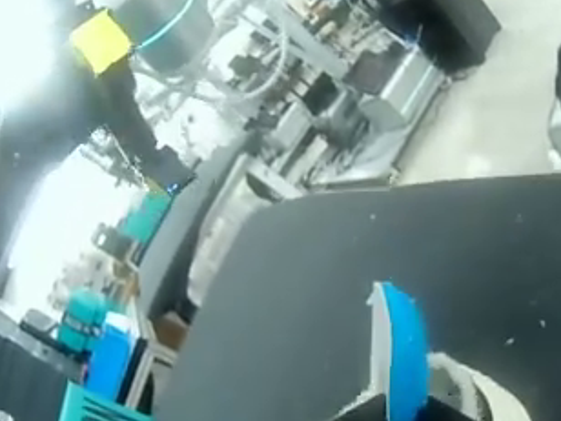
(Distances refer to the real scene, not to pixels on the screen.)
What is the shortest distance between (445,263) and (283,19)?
1.911 m

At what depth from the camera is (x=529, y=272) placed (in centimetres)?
16.8

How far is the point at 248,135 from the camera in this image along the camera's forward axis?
4.194 feet

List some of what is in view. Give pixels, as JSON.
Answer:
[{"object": "thin blue-edged insole", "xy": [394, 339]}, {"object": "cream-white sneaker", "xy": [487, 394]}]

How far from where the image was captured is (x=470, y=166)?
4.534ft

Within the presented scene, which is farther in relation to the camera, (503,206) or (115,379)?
(115,379)

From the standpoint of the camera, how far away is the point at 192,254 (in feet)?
3.901

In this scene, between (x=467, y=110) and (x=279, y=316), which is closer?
(x=279, y=316)

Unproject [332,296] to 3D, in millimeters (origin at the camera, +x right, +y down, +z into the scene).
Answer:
(42, 70, 311)

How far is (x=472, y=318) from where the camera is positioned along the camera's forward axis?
0.183m

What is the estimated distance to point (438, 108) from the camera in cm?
186.6

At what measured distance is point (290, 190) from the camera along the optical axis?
53.55 inches

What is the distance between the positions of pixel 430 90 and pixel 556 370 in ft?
6.477

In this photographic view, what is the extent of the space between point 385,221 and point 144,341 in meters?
1.115

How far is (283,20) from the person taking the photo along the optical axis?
1.838 metres

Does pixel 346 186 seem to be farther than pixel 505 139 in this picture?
Yes

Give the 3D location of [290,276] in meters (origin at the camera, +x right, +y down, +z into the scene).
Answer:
(0.010, 0.068, 0.399)

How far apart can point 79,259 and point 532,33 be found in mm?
5836
